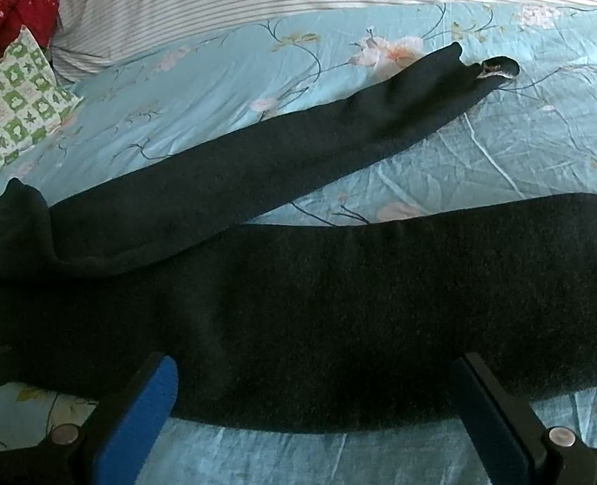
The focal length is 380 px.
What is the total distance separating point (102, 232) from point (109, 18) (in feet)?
1.85

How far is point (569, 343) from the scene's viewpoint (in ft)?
0.40

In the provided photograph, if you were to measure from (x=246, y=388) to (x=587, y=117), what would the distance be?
32.8cm

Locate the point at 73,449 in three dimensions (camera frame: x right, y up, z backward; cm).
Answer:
(-4.8, -4.3, -6.2)

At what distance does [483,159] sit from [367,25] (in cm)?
32.1

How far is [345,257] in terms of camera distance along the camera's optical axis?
0.20 m

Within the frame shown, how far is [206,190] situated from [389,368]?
0.20 meters

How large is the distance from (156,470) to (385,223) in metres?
0.17

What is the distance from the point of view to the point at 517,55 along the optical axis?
1.202ft

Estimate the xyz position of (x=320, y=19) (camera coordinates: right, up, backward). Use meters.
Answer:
(0.031, 0.330, -0.497)

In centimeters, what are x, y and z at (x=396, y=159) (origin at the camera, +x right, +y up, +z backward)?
(7.3, 6.3, -27.8)

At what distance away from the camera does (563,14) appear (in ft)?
1.24

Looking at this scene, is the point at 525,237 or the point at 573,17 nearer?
the point at 525,237

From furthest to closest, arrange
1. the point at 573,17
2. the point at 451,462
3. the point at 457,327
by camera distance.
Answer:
1. the point at 573,17
2. the point at 457,327
3. the point at 451,462

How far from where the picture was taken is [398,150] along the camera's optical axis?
0.910ft

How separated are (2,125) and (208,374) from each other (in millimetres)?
656

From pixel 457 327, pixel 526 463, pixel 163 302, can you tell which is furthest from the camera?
pixel 163 302

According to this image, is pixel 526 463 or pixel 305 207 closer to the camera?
pixel 526 463

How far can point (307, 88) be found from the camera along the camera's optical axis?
1.307 feet

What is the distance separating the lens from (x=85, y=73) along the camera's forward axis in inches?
27.01

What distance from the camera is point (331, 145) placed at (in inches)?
11.81

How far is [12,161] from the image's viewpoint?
20.78 inches

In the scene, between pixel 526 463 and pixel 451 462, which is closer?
pixel 526 463
